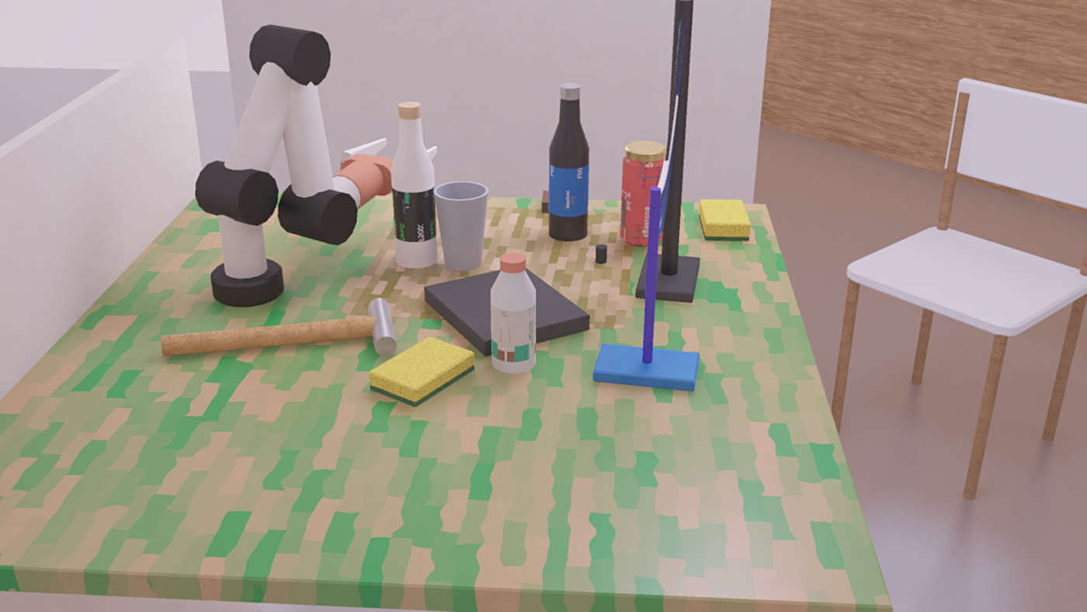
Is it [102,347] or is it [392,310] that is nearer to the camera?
[102,347]

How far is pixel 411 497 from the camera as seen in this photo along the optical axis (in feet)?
3.726

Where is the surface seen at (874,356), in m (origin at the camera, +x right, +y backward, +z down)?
(0.957, -3.306, 0.147)

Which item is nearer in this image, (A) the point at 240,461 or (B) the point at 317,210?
(A) the point at 240,461

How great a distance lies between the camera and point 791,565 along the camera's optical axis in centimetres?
104.3

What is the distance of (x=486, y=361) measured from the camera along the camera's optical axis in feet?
4.556

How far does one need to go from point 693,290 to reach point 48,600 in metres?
0.915

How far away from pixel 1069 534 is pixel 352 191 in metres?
1.868

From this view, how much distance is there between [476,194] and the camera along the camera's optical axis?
1.634 metres

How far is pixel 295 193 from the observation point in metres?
1.520

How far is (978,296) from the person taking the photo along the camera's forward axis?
2.601 m

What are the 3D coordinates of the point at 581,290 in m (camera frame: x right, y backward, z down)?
(0.052, -1.570, -0.021)

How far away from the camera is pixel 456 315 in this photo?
1.450 metres

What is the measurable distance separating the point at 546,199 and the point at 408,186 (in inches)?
12.45

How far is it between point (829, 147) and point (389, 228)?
11.999ft

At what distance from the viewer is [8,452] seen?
120.5 centimetres

